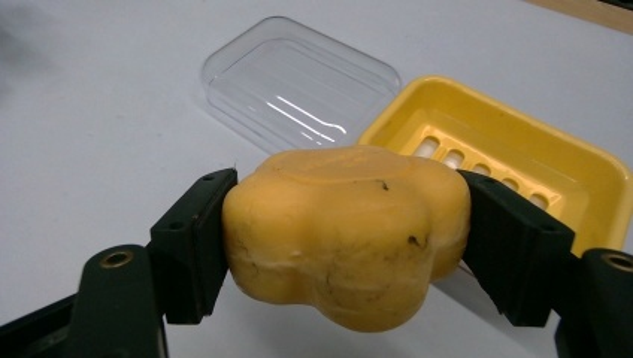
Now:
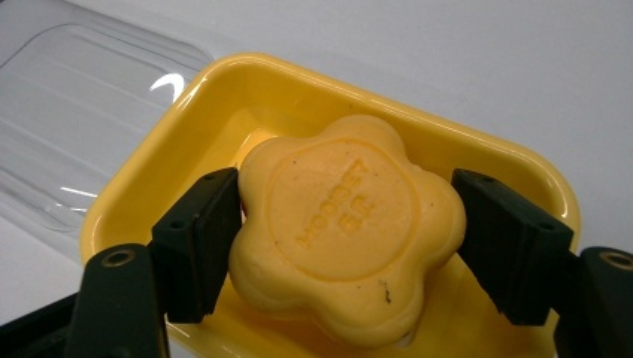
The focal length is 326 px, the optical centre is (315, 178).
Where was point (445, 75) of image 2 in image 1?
[536, 115]
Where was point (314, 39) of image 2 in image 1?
[450, 78]
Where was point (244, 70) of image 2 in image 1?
[433, 86]
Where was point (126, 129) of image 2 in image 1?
[330, 108]
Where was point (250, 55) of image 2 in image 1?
[438, 78]
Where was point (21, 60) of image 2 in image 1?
[257, 57]
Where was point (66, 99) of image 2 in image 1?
[289, 84]
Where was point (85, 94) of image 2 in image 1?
[301, 84]
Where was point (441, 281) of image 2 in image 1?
hidden
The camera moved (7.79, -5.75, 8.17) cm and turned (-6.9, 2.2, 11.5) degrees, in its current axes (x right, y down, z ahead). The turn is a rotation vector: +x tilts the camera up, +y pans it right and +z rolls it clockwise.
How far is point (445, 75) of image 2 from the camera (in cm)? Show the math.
Match in image 1: (536, 115)
Lens distortion: small
With the camera's turn undone = (536, 115) rotated by (6.9, -2.2, -11.5) degrees = (505, 33)
Shift in x = 505 - 445 = 60 px
Pixels from centre = 505 - 315 = 190 px
Depth = (focal length * move right - pixels from centre * move ahead) / shift = (326 * 7.79 - 190 * 8.17) / 60 = (2539.54 - 1552.3) / 60 = 987.24 / 60 = 16.5 cm
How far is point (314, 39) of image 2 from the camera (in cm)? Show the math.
Match in image 1: (450, 78)
Lens distortion: small
With the camera's turn undone = (450, 78) rotated by (6.9, -2.2, -11.5) degrees = (415, 10)
Shift in x = 415 - 314 = 101 px
Pixels from centre = 415 - 315 = 100 px
Depth = (focal length * move right - pixels from centre * move ahead) / shift = (326 * 7.79 - 100 * 8.17) / 101 = (2539.54 - 817) / 101 = 1722.54 / 101 = 17.1 cm
